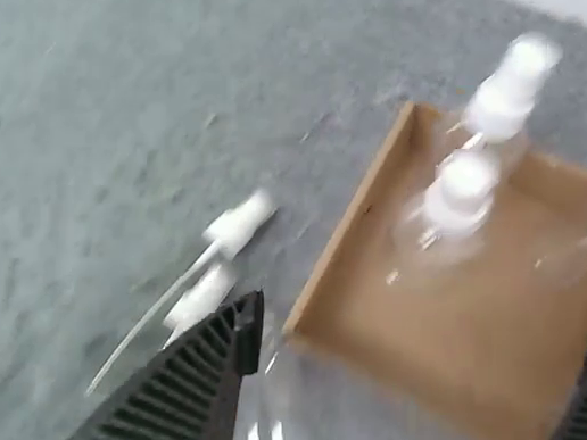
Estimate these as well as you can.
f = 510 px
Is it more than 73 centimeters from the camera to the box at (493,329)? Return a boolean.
false
